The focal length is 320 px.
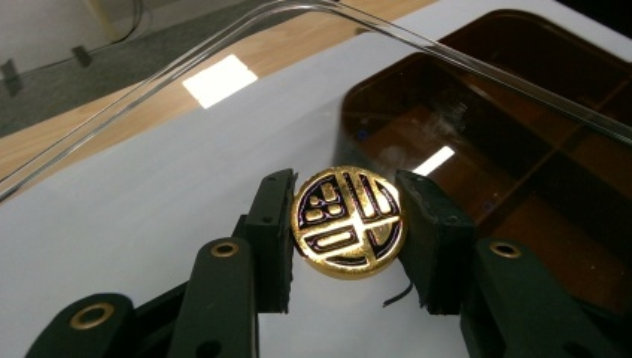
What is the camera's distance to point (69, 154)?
0.28 m

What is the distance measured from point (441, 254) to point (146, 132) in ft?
0.95

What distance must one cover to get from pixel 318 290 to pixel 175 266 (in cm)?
10.4

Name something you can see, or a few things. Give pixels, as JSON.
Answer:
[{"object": "tray", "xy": [522, 112]}]

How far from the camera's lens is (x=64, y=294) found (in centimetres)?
21.6

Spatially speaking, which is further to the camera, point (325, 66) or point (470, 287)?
point (325, 66)

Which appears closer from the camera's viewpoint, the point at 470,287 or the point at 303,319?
the point at 470,287

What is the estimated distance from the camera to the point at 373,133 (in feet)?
0.99

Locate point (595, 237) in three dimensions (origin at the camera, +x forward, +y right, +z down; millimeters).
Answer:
(251, 220, 47)

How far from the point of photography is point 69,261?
0.23 m

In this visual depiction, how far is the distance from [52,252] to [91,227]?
0.03 m

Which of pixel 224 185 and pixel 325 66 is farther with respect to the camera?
pixel 325 66

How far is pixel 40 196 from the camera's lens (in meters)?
0.25

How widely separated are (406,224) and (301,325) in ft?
0.52

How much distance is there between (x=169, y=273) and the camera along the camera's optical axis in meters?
0.23

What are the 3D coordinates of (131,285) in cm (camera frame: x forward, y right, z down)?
(22.2, -12.6, 7.4)

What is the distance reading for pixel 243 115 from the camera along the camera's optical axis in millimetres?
310

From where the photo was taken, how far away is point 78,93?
1.28 metres
